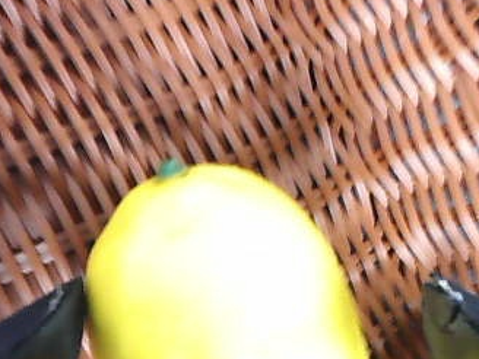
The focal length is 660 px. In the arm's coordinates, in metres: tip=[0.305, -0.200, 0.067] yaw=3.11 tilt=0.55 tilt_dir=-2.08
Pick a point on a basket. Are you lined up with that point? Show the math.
Basket: pixel (218, 5)
Spot straight below the gripper: (255, 298)
Error right in the picture ~ 0.002 m
Error up in the picture ~ 0.077 m
Picture right, in the arm's axes = (cos(yaw), sin(yaw)) = (cos(3.11), sin(3.11)) = (-1.000, 0.032)
Picture up, in the arm's axes = (-sin(yaw), cos(yaw)) = (-0.032, -1.000)
Move = error right * picture right + error up * picture up = 0.002 * (-1.000, 0.032) + 0.077 * (-0.032, -1.000) = (-0.004, -0.077) m
Target = tip + move = (0.305, -0.200) + (-0.004, -0.077) = (0.301, -0.277) m
Length of the move = sqrt((-0.004)**2 + (-0.077)**2) = 0.077 m
Lined up (within 0.02 m)? 0.077 >= 0.02, so no
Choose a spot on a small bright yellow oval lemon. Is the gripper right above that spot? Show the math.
Small bright yellow oval lemon: pixel (224, 340)
Spot straight below the gripper: (255, 298)
Error right in the picture ~ -0.009 m
Error up in the picture ~ -0.006 m
Picture right, in the arm's axes = (cos(yaw), sin(yaw)) = (cos(3.11), sin(3.11)) = (-1.000, 0.032)
Picture up, in the arm's axes = (-sin(yaw), cos(yaw)) = (-0.032, -1.000)
Move = error right * picture right + error up * picture up = -0.009 * (-1.000, 0.032) + (-0.006) * (-0.032, -1.000) = (0.009, 0.006) m
Target = tip + move = (0.305, -0.200) + (0.009, 0.006) = (0.314, -0.194) m
Length of the move = sqrt(0.009**2 + 0.006**2) = 0.011 m
Lined up (within 0.02 m)? 0.011 < 0.02, so yes
